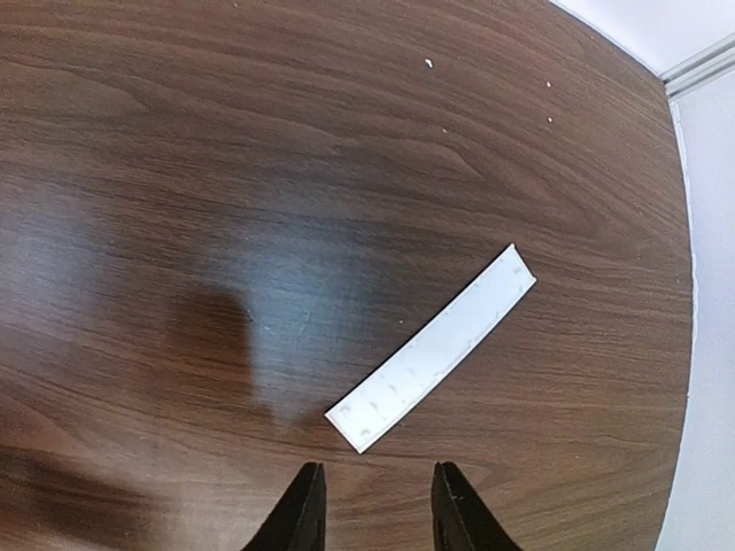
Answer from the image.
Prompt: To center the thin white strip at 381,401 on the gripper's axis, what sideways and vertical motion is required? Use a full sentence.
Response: The in-plane displacement from the gripper axis to the thin white strip at 381,401 amounts to 0.3 cm right and 5.4 cm down.

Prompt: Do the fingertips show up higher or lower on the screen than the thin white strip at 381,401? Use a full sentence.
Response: In the photo, the fingertips appear lower than the thin white strip at 381,401.

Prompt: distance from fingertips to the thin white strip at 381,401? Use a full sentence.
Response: The straight-line distance between the gripper tips and the thin white strip at 381,401 is 10.6 cm.

